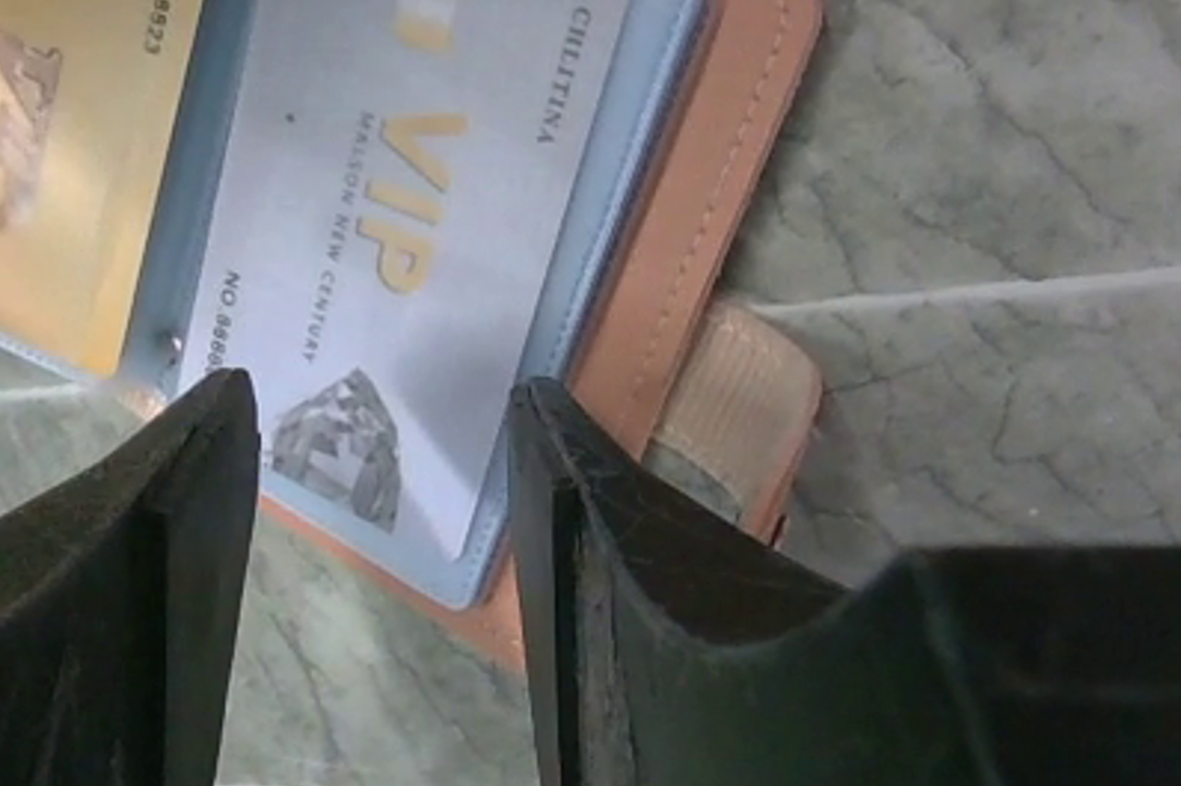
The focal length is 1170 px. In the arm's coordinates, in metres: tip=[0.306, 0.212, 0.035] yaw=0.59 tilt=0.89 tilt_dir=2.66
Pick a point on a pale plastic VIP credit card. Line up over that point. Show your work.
Pale plastic VIP credit card: pixel (431, 188)
Where the gripper would land: (457, 362)
Error right in the picture ≈ -0.003 m
Error up in the picture ≈ 0.024 m
Picture right, in the arm's axes = (cos(yaw), sin(yaw)) = (cos(0.59), sin(0.59)) = (0.831, 0.556)
Picture up, in the arm's axes = (-sin(yaw), cos(yaw)) = (-0.556, 0.831)
Move = error right · picture right + error up · picture up = -0.003 · (0.831, 0.556) + 0.024 · (-0.556, 0.831) = (-0.016, 0.018) m
Target = tip + move = (0.306, 0.212) + (-0.016, 0.018) = (0.290, 0.230) m
Length of the move = √((-0.016)² + 0.018²) = 0.024 m
Lined up before the move (within 0.02 m)? 0.024 ≥ 0.02, so no
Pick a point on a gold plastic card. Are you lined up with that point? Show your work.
Gold plastic card: pixel (40, 114)
Where the gripper would land: (457, 362)
Error right in the picture ≈ -0.073 m
Error up in the picture ≈ 0.033 m
Picture right, in the arm's axes = (cos(yaw), sin(yaw)) = (cos(0.59), sin(0.59)) = (0.831, 0.556)
Picture up, in the arm's axes = (-sin(yaw), cos(yaw)) = (-0.556, 0.831)
Move = error right · picture right + error up · picture up = -0.073 · (0.831, 0.556) + 0.033 · (-0.556, 0.831) = (-0.079, -0.013) m
Target = tip + move = (0.306, 0.212) + (-0.079, -0.013) = (0.227, 0.199) m
Length of the move = √((-0.079)² + (-0.013)²) = 0.080 m
Lined up (within 0.02 m)? 0.080 ≥ 0.02, so no
